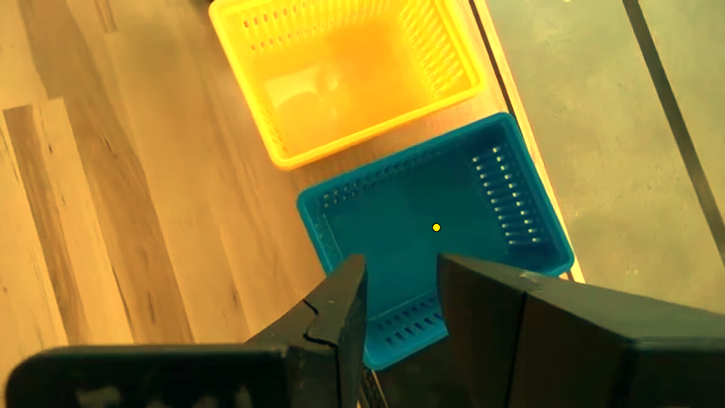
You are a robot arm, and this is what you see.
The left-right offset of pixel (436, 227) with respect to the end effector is 4.8 cm right.
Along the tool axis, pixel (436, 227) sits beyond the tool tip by 20.3 cm.
